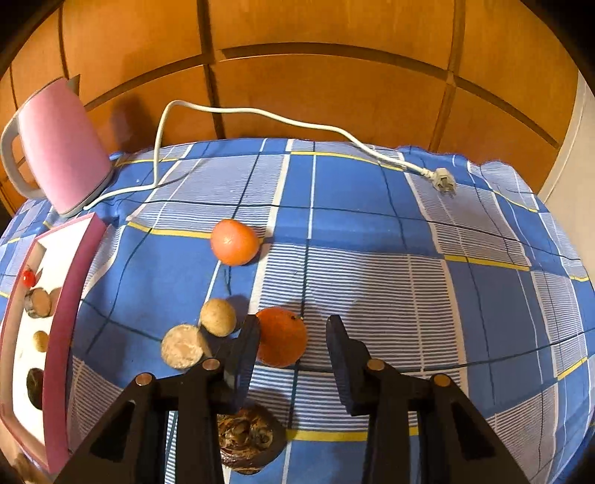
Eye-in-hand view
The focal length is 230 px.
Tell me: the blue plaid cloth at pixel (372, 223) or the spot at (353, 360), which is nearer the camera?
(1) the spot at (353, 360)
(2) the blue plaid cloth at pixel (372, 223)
1
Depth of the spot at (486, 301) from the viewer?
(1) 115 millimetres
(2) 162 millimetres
2
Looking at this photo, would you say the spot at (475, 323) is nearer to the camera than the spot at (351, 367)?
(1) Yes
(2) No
2
